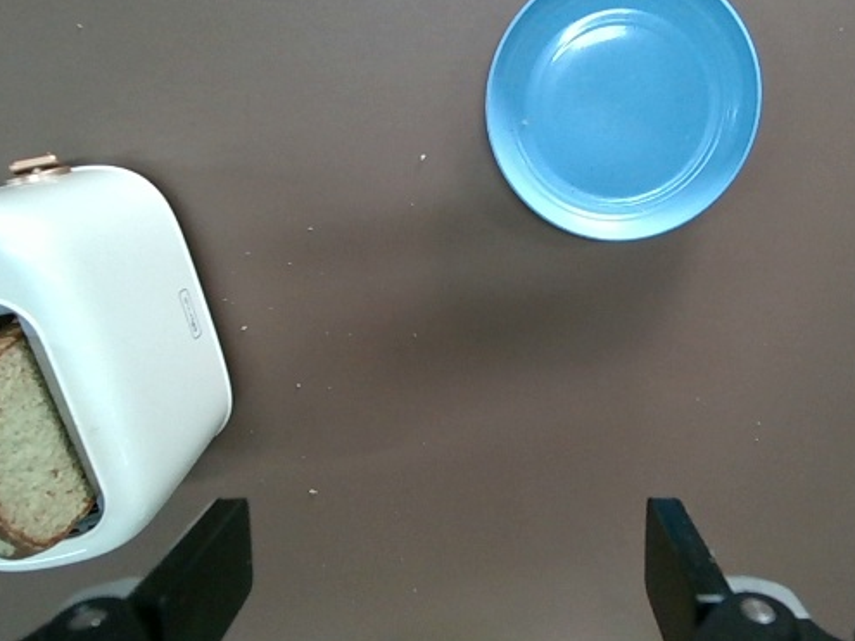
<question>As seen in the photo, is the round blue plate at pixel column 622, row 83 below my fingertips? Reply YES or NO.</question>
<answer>NO</answer>
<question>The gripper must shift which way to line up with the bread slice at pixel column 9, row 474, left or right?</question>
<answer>Left</answer>
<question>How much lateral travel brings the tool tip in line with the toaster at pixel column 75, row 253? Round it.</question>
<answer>Left 9in</answer>
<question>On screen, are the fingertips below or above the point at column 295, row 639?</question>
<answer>Above</answer>
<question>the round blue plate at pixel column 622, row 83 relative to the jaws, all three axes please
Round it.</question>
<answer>Right 4in / up 6in / forward 13in</answer>
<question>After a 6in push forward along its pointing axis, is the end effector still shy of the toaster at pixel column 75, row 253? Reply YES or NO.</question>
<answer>YES</answer>
